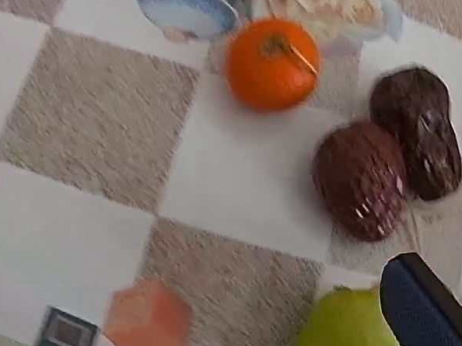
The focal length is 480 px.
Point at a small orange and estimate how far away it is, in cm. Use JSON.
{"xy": [271, 61], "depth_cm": 16.7}
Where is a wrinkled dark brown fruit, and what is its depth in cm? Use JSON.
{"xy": [358, 163], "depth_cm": 15.6}
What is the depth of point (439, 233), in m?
0.178
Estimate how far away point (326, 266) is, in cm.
17.1
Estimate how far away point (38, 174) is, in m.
0.175
